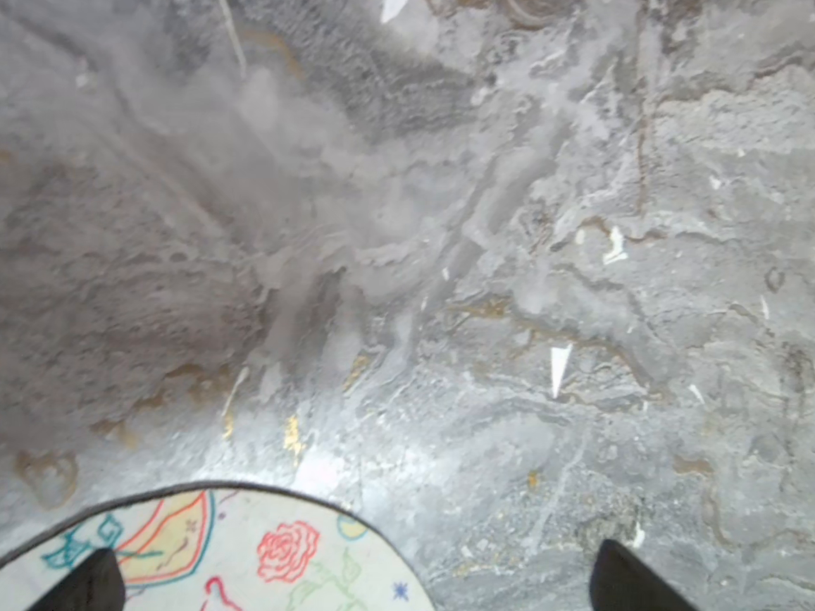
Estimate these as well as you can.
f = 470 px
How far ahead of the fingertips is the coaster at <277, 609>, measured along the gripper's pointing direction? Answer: 0.029 meters
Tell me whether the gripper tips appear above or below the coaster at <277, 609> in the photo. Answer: above
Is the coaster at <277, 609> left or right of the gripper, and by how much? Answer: 0.025 meters to the left
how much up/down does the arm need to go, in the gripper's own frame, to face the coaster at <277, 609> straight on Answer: 0.062 meters down
